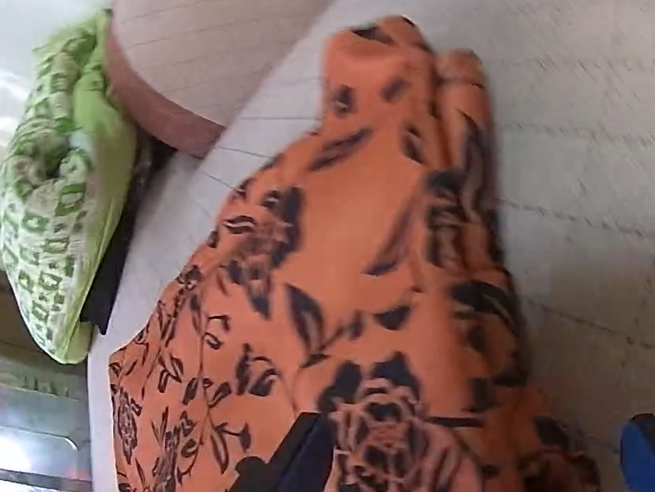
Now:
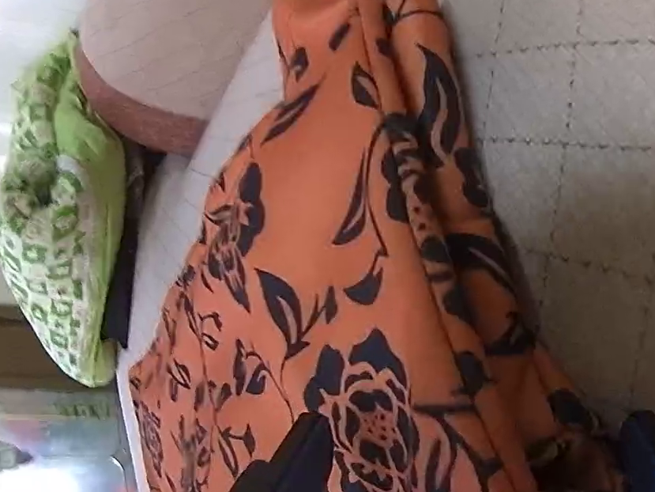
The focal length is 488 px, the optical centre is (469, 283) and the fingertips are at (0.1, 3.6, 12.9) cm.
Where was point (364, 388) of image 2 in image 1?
[378, 400]
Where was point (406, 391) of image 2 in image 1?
[419, 406]
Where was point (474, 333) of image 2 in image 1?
[485, 364]
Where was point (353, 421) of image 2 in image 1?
[363, 428]
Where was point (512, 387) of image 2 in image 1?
[510, 411]
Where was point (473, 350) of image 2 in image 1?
[483, 378]
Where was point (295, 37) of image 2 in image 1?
[344, 77]
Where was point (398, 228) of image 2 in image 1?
[432, 270]
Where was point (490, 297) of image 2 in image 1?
[498, 337]
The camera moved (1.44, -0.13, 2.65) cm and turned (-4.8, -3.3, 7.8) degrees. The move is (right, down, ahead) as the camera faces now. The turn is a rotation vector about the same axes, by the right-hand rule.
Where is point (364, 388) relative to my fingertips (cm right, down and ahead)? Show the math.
In image 1: (378, 400)
Lens distortion: small
With the camera's turn undone = (378, 400) rotated by (4.8, 3.3, -7.8) degrees = (422, 366)
Parallax in x = 422 - 364 = 58 px
Pixels from centre = 422 - 469 = -47 px
Depth = (focal length · move right - pixels from centre · move ahead) / parallax = (488 · 1.44 - (-47) · 2.65) / 58 = (702.72 - (-124.55)) / 58 = 827.27 / 58 = 14.3 cm
Right of the camera ≈ -3.2 cm
Down from the camera ≈ 3.2 cm
Offset = (right, down, depth) - fingertips = (-3.2, 3.2, 14.3) - (0.1, 3.6, 12.9) = (-3.3, -0.4, 1.4) cm
Would the fingertips close on that exact spot? maybe
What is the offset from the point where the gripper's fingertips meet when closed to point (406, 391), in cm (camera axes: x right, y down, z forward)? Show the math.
In image 1: (419, 406)
Lens distortion: small
With the camera's turn undone = (419, 406) rotated by (4.8, 3.3, -7.8) degrees = (462, 367)
Parallax in x = 462 - 406 = 56 px
Pixels from centre = 462 - 469 = -7 px
Depth = (focal length · move right - pixels from centre · move ahead) / parallax = (488 · 1.44 - (-7) · 2.65) / 56 = (702.72 - (-18.55)) / 56 = 721.27 / 56 = 12.9 cm
Right of the camera = (x - centre x) · depth / focal length = (406 - 469) · 12.9 / 488 = -1.7 cm
Down from the camera = (y - centre y) · depth / focal length = (391 - 283) · 12.9 / 488 = 2.9 cm
Offset = (right, down, depth) - fingertips = (-1.7, 2.9, 12.9) - (0.1, 3.6, 12.9) = (-1.8, -0.7, 0.0) cm
Would the fingertips close on that exact spot? yes
